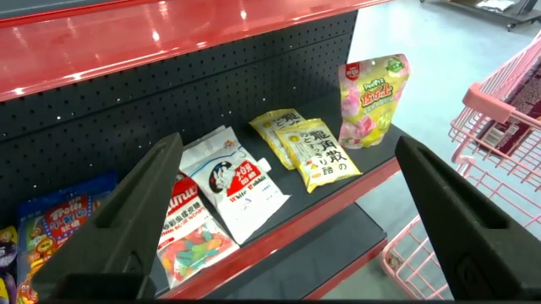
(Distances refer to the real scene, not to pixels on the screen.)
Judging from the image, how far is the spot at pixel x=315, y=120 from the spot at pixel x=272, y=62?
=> 178 mm
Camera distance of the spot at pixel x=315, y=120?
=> 697 mm
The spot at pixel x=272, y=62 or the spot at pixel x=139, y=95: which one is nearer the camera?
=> the spot at pixel x=139, y=95
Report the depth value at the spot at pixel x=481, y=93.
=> 464 mm
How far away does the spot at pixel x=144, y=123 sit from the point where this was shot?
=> 562 mm
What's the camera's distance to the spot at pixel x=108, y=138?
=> 538 mm
